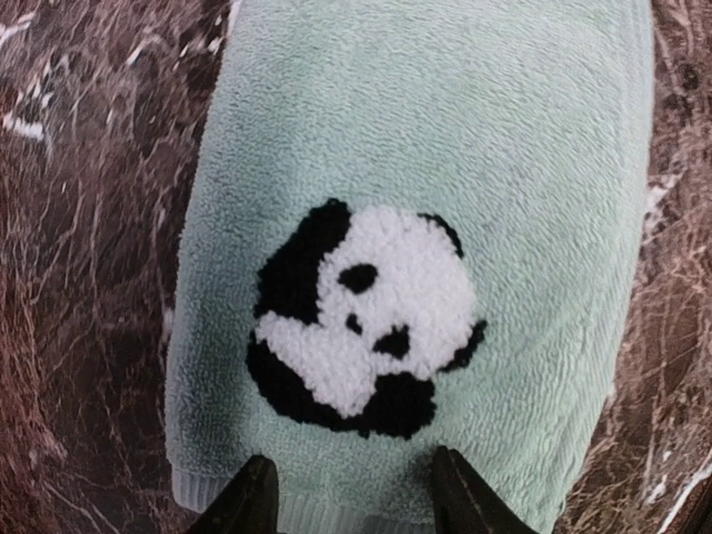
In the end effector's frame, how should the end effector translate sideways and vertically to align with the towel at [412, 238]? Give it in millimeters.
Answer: 14 mm to the right / 55 mm up.
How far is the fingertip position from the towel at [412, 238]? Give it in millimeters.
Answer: 63 mm.
